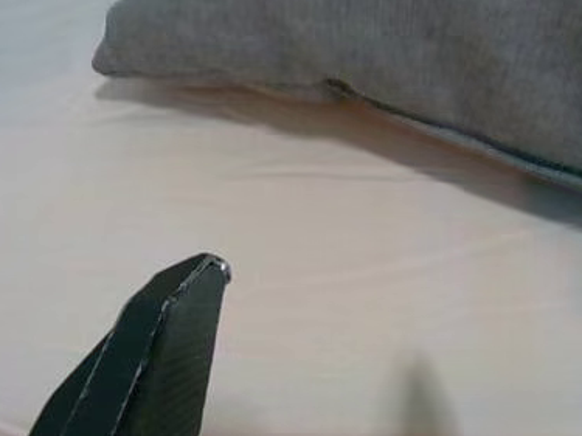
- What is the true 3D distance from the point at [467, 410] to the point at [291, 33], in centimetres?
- 13.5 centimeters
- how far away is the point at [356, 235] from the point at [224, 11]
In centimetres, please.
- 9.2 centimeters
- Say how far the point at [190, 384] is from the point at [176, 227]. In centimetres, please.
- 15.0 centimeters
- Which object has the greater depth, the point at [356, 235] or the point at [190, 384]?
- the point at [356, 235]
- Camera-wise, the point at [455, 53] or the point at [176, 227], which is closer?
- the point at [455, 53]
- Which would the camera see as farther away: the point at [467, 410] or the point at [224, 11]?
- the point at [224, 11]
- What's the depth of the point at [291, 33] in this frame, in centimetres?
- 21.6 centimeters
